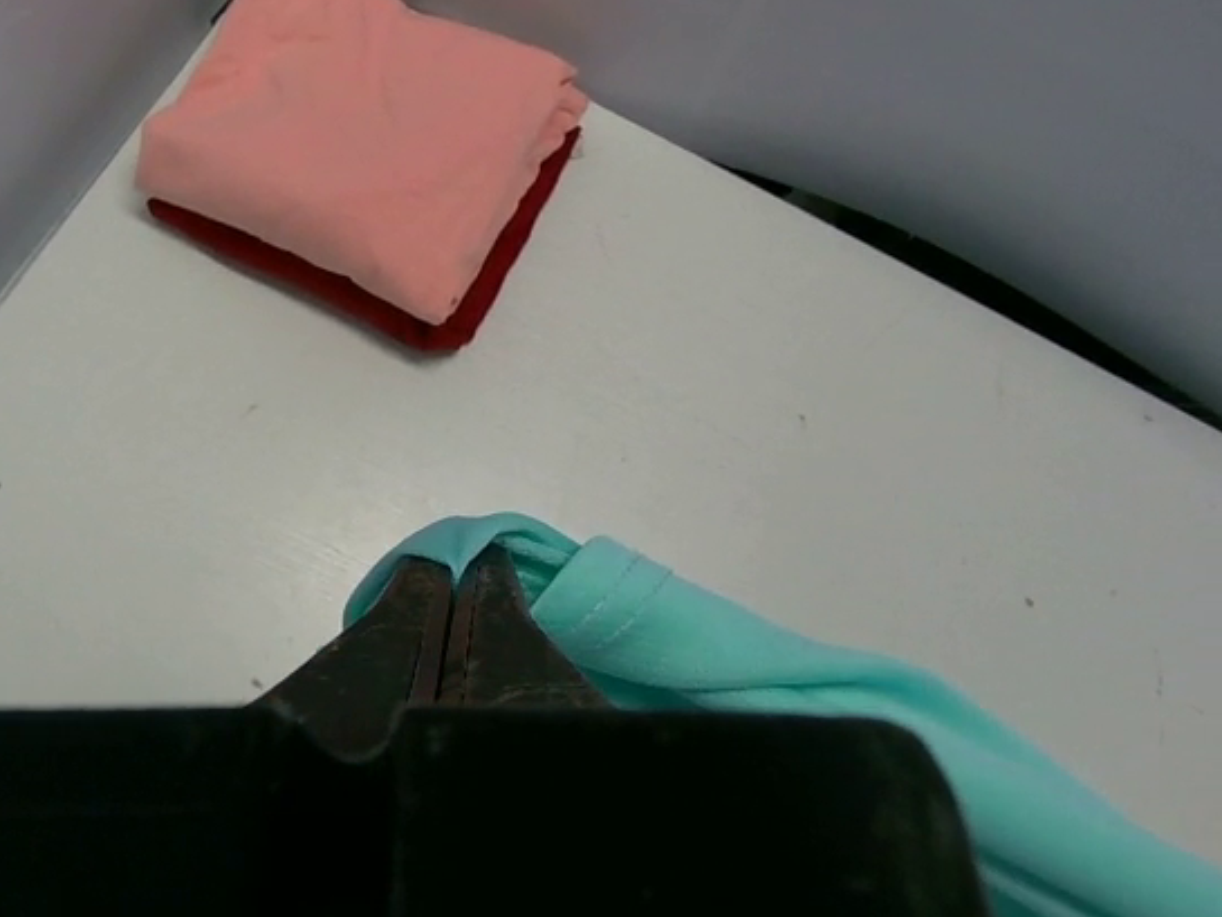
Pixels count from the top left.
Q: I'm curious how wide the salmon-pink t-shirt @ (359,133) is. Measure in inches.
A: 9.4
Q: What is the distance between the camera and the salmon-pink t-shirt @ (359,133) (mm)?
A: 543
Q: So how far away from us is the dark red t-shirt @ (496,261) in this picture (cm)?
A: 60.0
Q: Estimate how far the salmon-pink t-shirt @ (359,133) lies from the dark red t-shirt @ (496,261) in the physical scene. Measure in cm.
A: 12.2
